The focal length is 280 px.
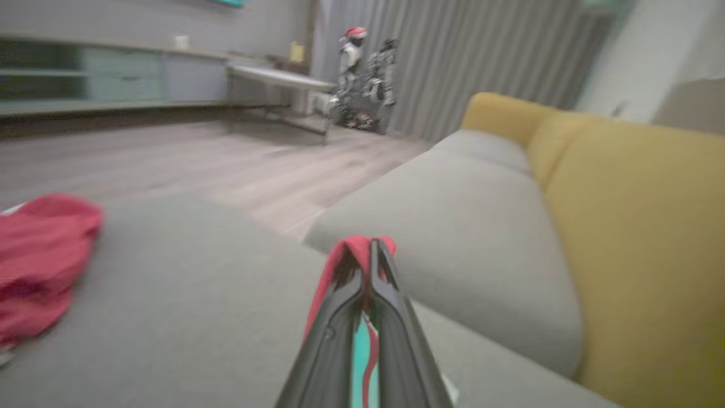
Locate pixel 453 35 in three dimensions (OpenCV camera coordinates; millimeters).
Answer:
(997, -2114, 3030)

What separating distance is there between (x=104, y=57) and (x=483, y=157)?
214.2 cm

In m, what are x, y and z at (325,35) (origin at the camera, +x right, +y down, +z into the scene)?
(-0.469, -2.434, 3.503)

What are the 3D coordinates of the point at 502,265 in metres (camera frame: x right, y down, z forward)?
(0.258, 0.071, 0.516)

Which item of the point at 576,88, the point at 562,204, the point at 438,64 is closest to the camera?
the point at 562,204

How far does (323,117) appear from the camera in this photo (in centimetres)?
341.7

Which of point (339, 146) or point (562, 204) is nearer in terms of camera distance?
point (562, 204)

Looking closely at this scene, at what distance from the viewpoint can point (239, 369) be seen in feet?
0.755

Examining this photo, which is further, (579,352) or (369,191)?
(369,191)

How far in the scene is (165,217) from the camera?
415 mm

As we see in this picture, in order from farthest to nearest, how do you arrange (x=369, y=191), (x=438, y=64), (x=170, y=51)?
(x=438, y=64) → (x=170, y=51) → (x=369, y=191)

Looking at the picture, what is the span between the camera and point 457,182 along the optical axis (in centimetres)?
87.5

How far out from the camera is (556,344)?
44.7cm

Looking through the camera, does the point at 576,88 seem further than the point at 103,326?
Yes

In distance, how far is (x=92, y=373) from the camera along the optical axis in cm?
20.4

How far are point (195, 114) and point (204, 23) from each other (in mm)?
706

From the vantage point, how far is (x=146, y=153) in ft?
4.854

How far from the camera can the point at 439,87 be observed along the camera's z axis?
128.80 inches

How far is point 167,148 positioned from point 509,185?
5.865 feet

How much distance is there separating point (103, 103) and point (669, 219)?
95.52 inches

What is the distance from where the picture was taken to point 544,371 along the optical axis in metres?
0.313

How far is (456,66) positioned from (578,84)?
1.234m

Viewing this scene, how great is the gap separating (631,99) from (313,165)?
6.211 feet
